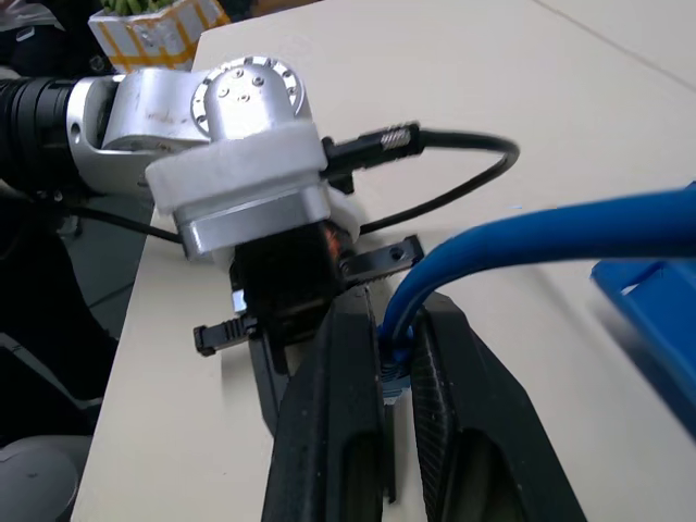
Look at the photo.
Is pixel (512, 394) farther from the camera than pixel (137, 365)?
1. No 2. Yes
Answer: 1
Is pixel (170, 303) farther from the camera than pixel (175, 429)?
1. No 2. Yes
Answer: 2
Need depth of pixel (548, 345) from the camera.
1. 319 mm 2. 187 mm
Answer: 2
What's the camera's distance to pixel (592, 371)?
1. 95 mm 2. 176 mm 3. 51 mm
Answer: 2
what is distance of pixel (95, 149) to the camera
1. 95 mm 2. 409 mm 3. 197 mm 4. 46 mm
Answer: 3
